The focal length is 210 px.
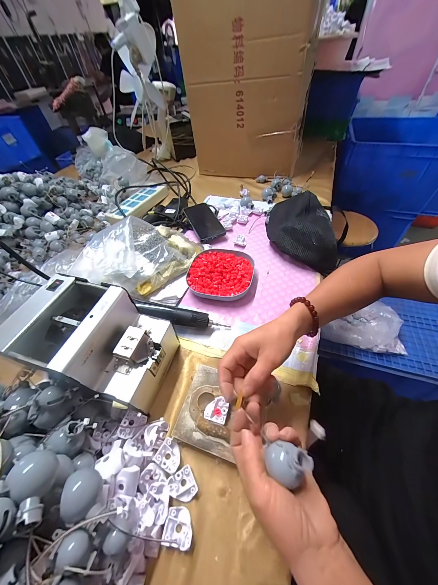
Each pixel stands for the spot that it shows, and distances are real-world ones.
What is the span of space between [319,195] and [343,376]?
0.596m

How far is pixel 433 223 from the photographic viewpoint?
2021 mm

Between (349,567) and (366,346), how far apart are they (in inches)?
28.82

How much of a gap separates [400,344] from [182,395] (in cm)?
84.1

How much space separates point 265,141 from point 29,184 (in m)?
0.831

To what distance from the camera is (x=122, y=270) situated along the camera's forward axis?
0.419 meters

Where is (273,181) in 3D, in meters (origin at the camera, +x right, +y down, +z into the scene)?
(0.194, -0.390, 0.759)

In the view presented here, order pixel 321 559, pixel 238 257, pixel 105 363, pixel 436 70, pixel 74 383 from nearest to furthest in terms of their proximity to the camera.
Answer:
pixel 321 559 < pixel 74 383 < pixel 105 363 < pixel 238 257 < pixel 436 70

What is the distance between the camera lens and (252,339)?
25.8cm

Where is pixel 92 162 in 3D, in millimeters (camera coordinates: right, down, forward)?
(-595, -611, 1012)

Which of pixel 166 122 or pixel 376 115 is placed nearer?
pixel 166 122

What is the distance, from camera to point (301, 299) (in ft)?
0.976

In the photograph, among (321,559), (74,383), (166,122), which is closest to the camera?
(321,559)

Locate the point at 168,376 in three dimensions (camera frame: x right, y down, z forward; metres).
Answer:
(-0.085, 0.141, 0.360)

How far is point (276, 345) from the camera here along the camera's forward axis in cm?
24.8

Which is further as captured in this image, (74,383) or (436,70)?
(436,70)

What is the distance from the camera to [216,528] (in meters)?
0.247

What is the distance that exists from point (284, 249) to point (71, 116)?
1413 mm

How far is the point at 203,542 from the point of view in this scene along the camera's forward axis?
0.239 m

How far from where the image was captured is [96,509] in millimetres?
196

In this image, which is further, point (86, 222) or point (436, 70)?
point (436, 70)

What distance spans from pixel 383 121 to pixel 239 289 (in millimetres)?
2091

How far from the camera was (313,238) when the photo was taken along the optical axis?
18.65 inches
